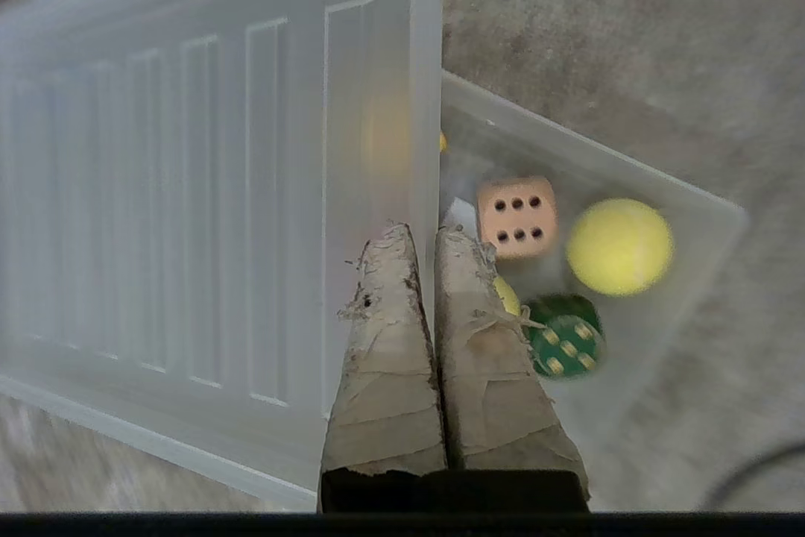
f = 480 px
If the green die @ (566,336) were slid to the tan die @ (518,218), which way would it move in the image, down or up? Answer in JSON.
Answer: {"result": "up"}
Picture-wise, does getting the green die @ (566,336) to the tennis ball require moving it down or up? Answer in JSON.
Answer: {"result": "up"}
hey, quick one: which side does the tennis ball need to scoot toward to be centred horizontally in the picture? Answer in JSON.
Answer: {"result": "left"}
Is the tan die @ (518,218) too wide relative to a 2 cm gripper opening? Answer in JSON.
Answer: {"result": true}
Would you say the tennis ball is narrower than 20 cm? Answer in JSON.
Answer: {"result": true}
